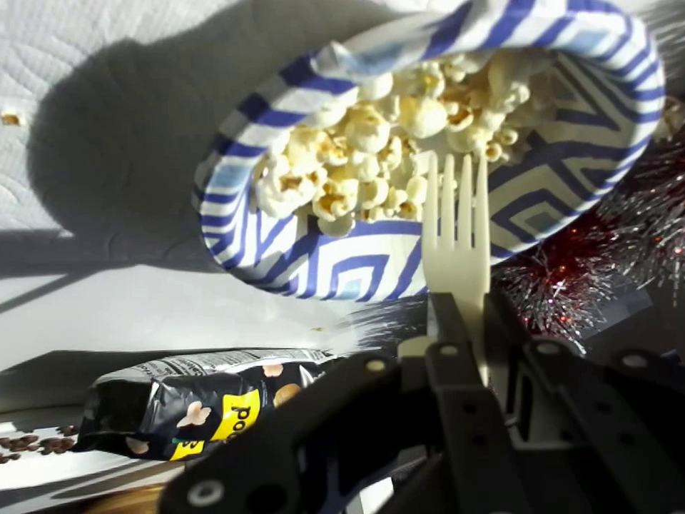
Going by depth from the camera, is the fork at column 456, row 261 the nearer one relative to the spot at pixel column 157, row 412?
Yes.
